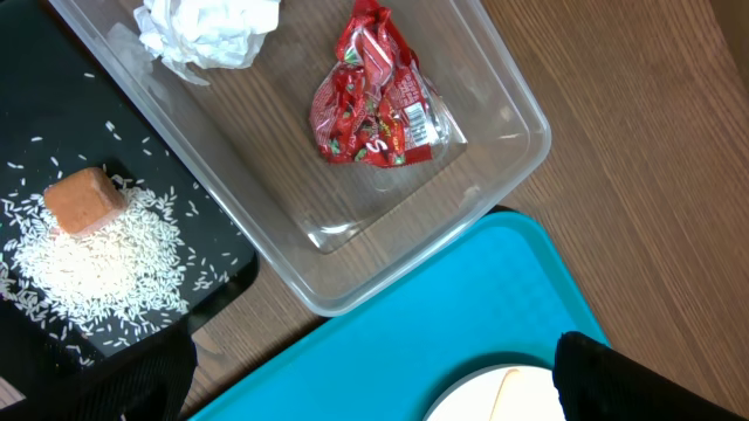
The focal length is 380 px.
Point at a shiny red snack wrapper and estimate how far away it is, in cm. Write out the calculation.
Position in the image: (378, 129)
Edge pixels: (347, 26), (391, 166)
Span in pixels = √((391 − 347)² + (166 − 26)²) = 147 px
Actual span ≈ 10.5 cm
Distance from the camera = focal length × actual span / span in pixels = 380 × 10.5 / 147 = 27.1 cm
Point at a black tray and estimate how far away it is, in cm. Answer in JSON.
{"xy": [61, 104], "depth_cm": 27.2}
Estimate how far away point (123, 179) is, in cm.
28.5
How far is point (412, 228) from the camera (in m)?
0.331
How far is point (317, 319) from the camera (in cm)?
32.7
